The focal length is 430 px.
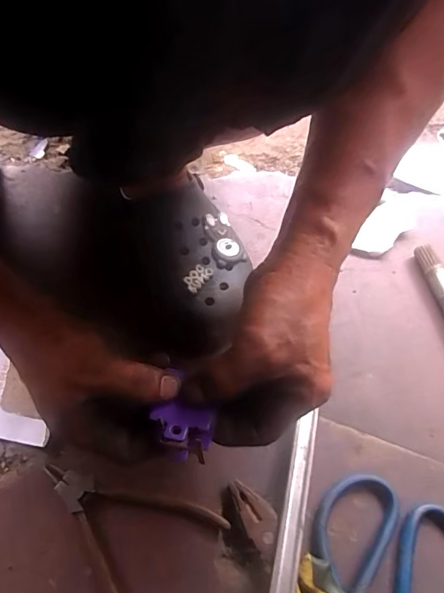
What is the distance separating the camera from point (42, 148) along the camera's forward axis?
55.7 cm

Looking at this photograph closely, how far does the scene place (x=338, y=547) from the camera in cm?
34.5

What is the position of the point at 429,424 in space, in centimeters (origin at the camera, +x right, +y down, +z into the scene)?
(18.4, 11.7, 40.5)

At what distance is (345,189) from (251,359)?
11.4cm

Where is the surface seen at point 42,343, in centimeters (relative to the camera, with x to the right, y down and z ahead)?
(-10.9, 2.9, 24.5)

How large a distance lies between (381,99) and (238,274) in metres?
0.183

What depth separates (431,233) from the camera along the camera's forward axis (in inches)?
20.69

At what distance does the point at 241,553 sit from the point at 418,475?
6.56 inches

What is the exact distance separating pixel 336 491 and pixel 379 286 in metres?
0.220

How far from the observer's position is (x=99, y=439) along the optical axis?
0.858 feet

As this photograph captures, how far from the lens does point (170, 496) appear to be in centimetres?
33.3

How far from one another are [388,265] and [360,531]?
273 millimetres

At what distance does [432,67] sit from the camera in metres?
0.262

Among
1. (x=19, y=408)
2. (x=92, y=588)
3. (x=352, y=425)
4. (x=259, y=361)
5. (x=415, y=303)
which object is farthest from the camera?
(x=415, y=303)

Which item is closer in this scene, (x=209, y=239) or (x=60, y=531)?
(x=60, y=531)

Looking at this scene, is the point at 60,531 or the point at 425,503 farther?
the point at 425,503

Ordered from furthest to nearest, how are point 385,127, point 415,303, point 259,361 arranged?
point 415,303, point 385,127, point 259,361

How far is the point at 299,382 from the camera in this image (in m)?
0.249

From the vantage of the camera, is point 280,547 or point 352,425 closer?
point 280,547

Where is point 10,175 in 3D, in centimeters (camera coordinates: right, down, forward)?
(-25.5, -14.4, 50.3)

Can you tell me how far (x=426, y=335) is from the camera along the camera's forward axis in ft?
1.497

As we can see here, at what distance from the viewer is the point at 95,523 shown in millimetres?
319

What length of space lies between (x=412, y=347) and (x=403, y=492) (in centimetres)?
14.2
